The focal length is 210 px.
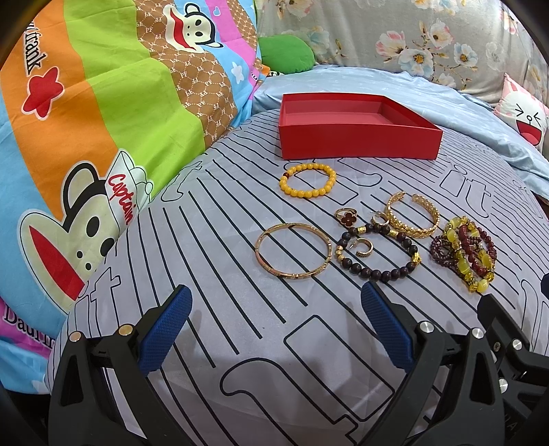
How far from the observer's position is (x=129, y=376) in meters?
0.039

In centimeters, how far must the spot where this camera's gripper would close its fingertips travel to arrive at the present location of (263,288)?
2.2

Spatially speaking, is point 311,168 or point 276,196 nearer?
point 276,196

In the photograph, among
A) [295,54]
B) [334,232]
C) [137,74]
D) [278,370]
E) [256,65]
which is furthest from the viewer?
[295,54]

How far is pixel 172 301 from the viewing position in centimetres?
9.1

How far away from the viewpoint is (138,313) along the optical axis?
0.442 ft

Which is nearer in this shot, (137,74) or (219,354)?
(219,354)

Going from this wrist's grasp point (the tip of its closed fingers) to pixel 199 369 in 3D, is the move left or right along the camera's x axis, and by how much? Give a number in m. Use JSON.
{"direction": "left", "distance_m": 0.047}

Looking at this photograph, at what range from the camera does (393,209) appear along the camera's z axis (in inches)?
7.29

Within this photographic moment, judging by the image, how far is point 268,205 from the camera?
0.210 meters

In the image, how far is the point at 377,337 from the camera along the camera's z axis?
0.107m

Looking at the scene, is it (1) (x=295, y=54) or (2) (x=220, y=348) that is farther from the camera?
(1) (x=295, y=54)

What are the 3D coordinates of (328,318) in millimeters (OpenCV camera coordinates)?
(35, 62, 124)

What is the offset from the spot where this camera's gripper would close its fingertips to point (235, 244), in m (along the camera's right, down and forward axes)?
(-0.033, -0.016, 0.049)

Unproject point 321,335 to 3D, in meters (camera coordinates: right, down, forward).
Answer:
(0.030, 0.070, 0.116)

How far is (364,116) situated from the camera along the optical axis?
39.4 centimetres

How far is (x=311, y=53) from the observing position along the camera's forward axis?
881 mm

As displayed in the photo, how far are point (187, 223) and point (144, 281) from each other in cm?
7.5

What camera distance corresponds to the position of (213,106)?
0.341m

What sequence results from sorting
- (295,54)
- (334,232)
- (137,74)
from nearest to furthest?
(334,232), (137,74), (295,54)

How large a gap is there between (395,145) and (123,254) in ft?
1.168

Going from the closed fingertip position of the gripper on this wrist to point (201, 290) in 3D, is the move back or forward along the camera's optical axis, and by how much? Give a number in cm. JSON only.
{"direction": "forward", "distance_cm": 1.9}

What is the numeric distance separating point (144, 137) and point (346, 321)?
343 millimetres

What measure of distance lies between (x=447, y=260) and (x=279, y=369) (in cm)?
15.7

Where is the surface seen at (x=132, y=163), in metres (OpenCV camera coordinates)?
(-0.204, -0.086, 0.245)

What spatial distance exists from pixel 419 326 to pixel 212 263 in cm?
15.2

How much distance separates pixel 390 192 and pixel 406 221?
44mm
